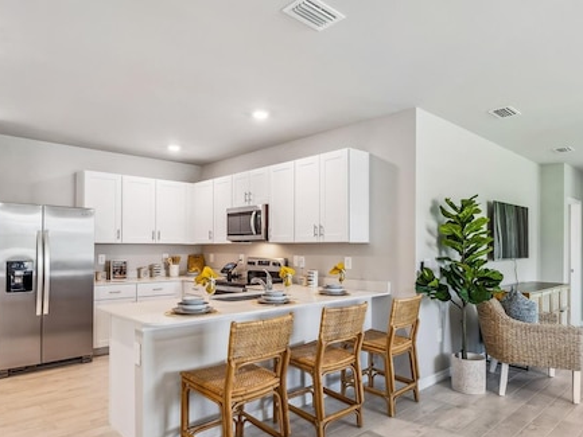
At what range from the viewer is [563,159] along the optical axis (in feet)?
19.7

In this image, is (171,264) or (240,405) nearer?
(240,405)

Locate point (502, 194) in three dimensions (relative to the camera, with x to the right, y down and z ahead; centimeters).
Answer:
(275, -31, 534)

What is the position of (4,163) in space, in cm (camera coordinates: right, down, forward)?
(-336, -64, 506)

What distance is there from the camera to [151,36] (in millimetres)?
2692

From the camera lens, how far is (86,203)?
5281 millimetres

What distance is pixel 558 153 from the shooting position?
223 inches

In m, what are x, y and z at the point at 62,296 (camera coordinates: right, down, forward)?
(-2.52, 0.87, 4.64)

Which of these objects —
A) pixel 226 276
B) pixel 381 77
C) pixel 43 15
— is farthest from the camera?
pixel 226 276

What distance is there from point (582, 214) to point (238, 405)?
278 inches

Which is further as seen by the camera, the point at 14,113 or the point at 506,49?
the point at 14,113

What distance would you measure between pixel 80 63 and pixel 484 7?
268 cm

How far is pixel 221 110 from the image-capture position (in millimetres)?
4076

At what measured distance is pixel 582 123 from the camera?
14.1 feet

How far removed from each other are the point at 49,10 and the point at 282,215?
281 cm

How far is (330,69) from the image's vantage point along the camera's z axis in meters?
3.13

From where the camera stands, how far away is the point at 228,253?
6184 mm

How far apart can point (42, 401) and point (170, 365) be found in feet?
5.67

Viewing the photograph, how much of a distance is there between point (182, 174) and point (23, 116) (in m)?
2.49

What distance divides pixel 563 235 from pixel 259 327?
580 centimetres

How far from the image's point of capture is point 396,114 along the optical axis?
406cm

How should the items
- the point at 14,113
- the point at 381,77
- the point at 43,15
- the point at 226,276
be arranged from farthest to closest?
the point at 226,276
the point at 14,113
the point at 381,77
the point at 43,15

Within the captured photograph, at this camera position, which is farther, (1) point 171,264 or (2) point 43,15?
(1) point 171,264
